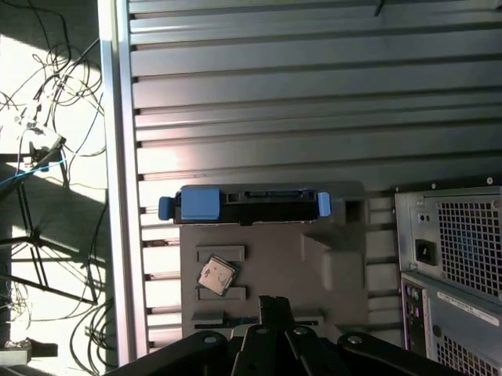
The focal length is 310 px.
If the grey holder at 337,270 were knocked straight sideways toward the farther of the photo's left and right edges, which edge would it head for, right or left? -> left
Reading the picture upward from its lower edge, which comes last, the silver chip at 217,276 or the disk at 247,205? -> the disk
